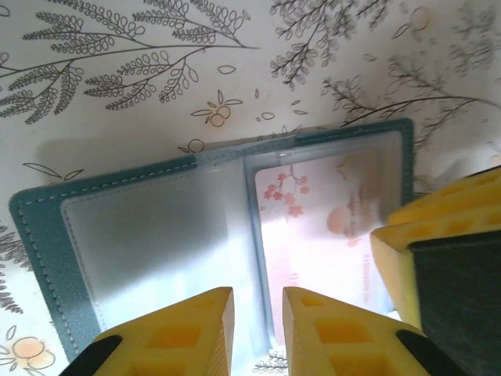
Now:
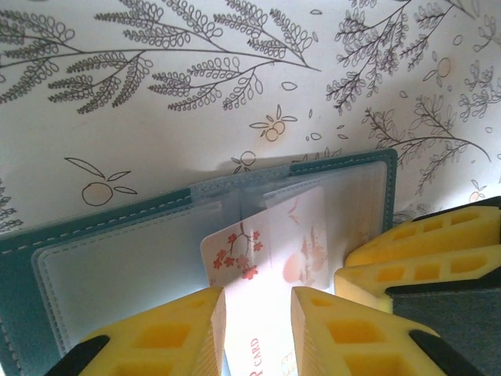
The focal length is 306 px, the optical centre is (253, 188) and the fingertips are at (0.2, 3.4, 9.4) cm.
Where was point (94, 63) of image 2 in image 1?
[30, 78]
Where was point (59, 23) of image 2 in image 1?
out of view
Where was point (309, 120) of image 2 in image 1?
[257, 100]
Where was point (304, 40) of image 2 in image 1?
[234, 20]
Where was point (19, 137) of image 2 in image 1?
out of view
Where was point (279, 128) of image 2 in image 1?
[223, 112]
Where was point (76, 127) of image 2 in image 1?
[27, 136]
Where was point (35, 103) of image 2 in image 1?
out of view
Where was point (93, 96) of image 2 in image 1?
[36, 107]
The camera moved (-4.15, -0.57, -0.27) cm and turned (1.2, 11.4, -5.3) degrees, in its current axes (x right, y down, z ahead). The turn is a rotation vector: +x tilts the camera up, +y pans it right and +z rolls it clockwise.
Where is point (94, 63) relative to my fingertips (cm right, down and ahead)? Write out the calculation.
In image 1: (30, 78)
Lens distortion: small
With the camera's turn undone = (30, 78) rotated by (-1.2, -11.4, 5.3) degrees = (-64, 38)
Shift in x = -64 − 94 = -158 px
Pixels from centre = -64 − 253 = -317 px
Depth = (focal length × move right − pixels from centre × move ahead) ÷ shift = (306 × (-4.15) − (-317) × (-0.27)) ÷ (-158) = (-1269.9 − 85.59) ÷ (-158) = -1355.49 ÷ (-158) = 8.6 cm
Right of the camera = (x − centre x) × depth ÷ focal length = (94 − 253) × 8.6 ÷ 306 = -4.5 cm
Down from the camera = (y − centre y) × depth ÷ focal length = (63 − 188) × 8.6 ÷ 306 = -3.5 cm
From the fingertips = (right, down, depth) − fingertips = (-4.5, -3.5, 8.6) − (0.2, 3.4, 9.4) = (-4.7, -6.9, -0.8) cm
If I closed now, would that point be between the fingertips? no
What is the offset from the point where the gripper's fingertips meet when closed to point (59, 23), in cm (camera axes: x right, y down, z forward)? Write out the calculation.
In image 1: out of view, so can't triangulate
Estimated depth ≈ 8.0 cm
Right of the camera = (x − centre x) × depth ÷ focal length = (59 − 253) × 8.0 ÷ 306 = -5.1 cm
Down from the camera = (y − centre y) × depth ÷ focal length = (23 − 188) × 8.0 ÷ 306 = -4.3 cm
From the fingertips = (right, down, depth) − fingertips = (-5.1, -4.3, 8.0) − (0.2, 3.4, 9.4) = (-5.3, -7.7, -1.4) cm
If I closed now, would that point be between the fingertips? no
